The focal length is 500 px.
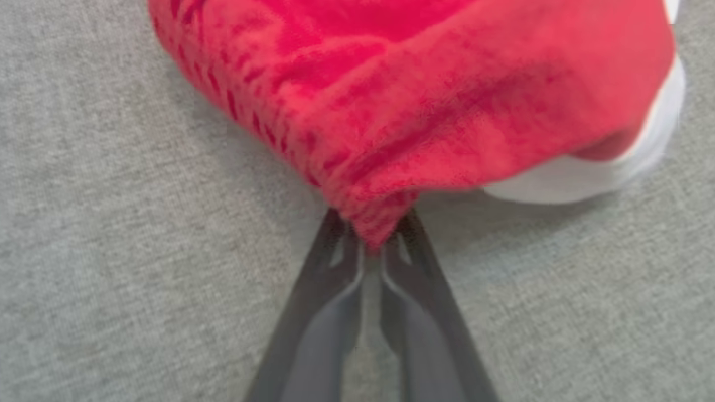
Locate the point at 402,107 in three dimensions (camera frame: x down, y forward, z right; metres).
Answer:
(-0.014, 0.072, 0.007)

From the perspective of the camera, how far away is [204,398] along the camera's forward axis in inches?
3.42

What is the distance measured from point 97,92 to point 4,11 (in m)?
0.035

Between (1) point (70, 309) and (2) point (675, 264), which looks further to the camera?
(2) point (675, 264)

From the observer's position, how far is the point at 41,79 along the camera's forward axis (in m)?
0.106

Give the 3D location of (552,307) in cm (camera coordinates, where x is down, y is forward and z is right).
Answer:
(2.2, 10.5, 4.1)

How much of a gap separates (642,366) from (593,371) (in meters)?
0.012

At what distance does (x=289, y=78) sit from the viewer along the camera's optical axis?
0.079m

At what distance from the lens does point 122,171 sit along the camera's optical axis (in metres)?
0.100

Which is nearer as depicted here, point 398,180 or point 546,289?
point 398,180

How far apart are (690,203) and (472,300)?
0.065m

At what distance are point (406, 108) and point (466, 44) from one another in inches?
0.48

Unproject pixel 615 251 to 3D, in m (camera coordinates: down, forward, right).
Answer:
(0.011, 0.112, 0.059)

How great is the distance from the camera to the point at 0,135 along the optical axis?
0.099 m

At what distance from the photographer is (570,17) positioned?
0.222 feet

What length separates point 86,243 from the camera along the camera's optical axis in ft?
0.306

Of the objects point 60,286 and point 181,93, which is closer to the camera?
point 60,286

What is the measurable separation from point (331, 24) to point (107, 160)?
2.18 inches

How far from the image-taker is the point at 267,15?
81 millimetres

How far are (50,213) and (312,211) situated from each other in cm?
5.1

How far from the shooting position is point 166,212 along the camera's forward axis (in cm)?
9.8
